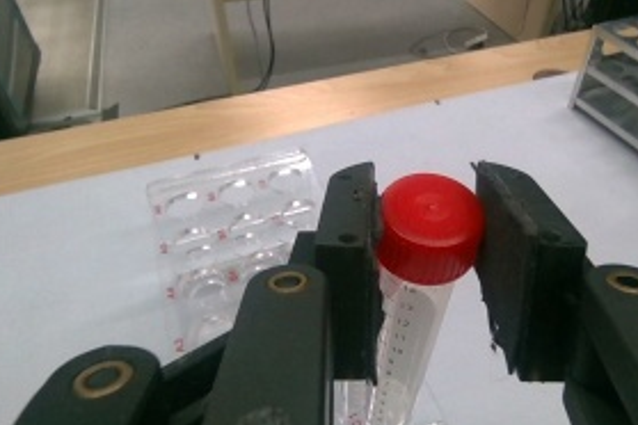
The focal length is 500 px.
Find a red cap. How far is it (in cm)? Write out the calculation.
Position in the image: (431, 206)
Edge pixels: (426, 284), (435, 175)
Size in pixels = sqrt((435 - 426)^2 + (284 - 175)^2) = 109 px
True size ≈ 2.3 cm
Depth = focal length * true size / size in pixels = 500 * 2.3 / 109 = 10.6 cm
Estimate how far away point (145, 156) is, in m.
0.392
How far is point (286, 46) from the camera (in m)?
1.944
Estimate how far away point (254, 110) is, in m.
0.443
